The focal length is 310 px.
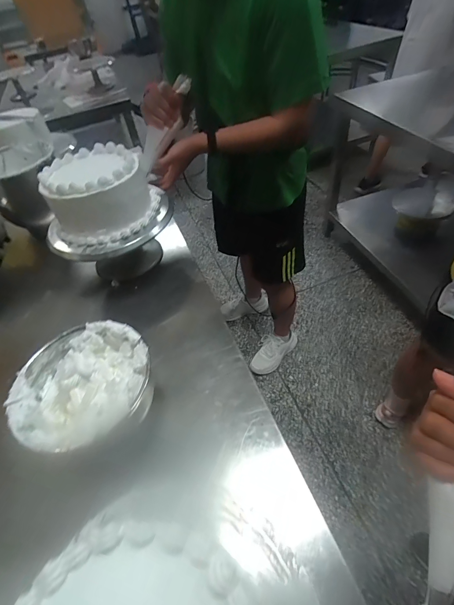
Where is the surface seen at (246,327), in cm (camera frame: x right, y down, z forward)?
(9.6, 12.7, 156.8)

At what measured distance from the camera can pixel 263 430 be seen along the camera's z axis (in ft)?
1.68

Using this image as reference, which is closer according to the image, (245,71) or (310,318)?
(245,71)

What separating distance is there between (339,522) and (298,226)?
0.98 metres

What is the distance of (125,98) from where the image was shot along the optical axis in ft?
5.15

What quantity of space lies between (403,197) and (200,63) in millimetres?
1365

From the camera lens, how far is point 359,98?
1.49 meters

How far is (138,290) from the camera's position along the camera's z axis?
2.511 ft

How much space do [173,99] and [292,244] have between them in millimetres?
550

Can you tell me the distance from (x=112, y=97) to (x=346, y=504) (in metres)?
2.04

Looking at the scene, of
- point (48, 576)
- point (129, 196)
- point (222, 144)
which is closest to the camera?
point (48, 576)

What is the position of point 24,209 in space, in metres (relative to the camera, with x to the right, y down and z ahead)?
(-0.551, -0.252, 0.855)

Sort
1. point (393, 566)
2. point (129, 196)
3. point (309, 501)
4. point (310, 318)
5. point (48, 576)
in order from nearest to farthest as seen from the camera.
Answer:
point (48, 576) < point (309, 501) < point (129, 196) < point (393, 566) < point (310, 318)

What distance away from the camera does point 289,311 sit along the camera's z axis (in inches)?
51.33

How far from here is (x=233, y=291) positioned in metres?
1.70

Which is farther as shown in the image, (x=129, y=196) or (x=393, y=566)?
(x=393, y=566)

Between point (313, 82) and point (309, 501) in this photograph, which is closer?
point (309, 501)

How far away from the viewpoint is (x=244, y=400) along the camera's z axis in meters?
0.55

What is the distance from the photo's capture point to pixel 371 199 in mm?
1762

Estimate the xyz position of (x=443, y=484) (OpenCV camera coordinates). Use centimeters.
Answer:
(18.6, 15.7, 27.0)

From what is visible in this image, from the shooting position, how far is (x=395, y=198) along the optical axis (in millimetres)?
1659

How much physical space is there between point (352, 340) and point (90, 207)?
125.0 cm

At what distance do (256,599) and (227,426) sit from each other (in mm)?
234
